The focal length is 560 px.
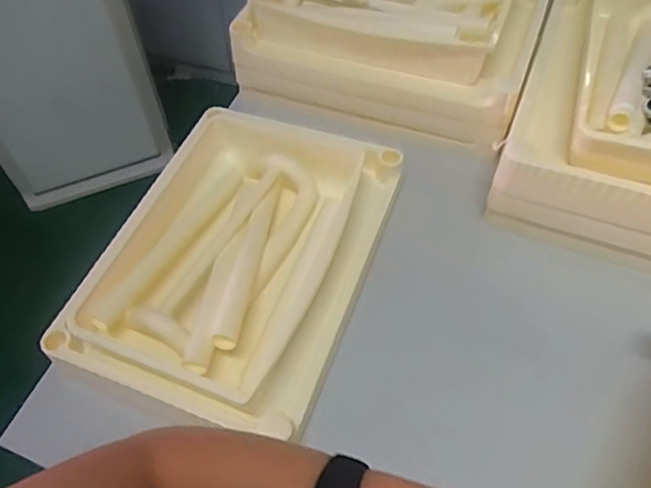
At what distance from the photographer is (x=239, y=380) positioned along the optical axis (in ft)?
2.177

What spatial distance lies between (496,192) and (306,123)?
1.084 ft

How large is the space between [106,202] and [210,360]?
1.488 meters

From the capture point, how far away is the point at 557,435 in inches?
32.08

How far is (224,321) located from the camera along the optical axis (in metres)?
0.659

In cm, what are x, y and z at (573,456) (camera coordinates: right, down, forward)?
(34.1, 29.4, 79.9)

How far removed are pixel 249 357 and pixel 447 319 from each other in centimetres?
33.0

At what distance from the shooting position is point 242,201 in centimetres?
78.0

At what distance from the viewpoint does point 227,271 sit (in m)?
0.701

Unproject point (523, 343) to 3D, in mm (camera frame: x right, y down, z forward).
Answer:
(287, 146, 840)

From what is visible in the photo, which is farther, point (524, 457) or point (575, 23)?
point (575, 23)

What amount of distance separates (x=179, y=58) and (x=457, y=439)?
1.584 metres

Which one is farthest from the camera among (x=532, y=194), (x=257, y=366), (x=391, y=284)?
(x=391, y=284)

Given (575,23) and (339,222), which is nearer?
(339,222)

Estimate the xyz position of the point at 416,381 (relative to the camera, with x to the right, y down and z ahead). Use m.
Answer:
(0.135, 0.207, 0.853)

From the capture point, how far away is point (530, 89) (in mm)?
817

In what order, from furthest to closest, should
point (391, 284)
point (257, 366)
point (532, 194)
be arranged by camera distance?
point (391, 284) → point (532, 194) → point (257, 366)

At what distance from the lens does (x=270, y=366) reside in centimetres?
67.8

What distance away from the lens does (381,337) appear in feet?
2.781

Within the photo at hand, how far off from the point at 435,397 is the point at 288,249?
318 mm

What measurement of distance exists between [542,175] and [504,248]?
0.143 metres

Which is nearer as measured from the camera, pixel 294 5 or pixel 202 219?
pixel 202 219

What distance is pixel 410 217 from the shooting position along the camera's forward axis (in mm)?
847
